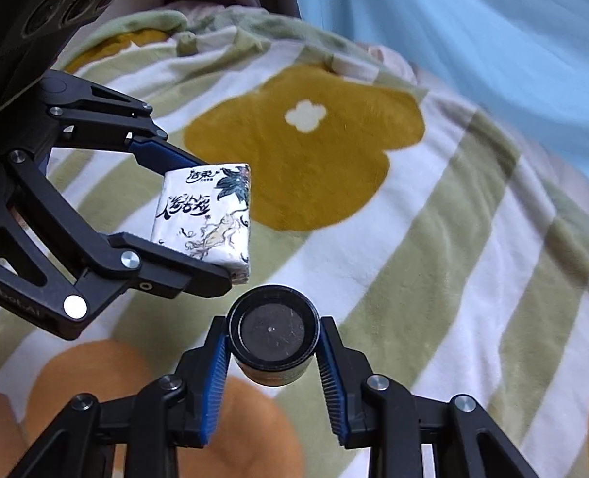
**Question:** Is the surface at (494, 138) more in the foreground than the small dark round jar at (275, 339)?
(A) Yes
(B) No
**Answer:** (B) No

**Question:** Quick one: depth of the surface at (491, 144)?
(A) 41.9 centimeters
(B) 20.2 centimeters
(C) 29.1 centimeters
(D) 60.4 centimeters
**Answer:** (C) 29.1 centimeters

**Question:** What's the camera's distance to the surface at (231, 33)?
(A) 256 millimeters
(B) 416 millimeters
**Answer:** (B) 416 millimeters

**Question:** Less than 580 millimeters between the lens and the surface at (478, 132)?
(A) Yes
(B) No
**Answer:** (A) Yes

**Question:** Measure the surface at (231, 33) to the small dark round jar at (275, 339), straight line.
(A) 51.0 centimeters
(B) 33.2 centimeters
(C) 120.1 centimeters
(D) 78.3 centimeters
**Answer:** (A) 51.0 centimeters

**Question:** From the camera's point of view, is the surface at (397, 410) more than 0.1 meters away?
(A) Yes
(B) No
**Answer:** (B) No

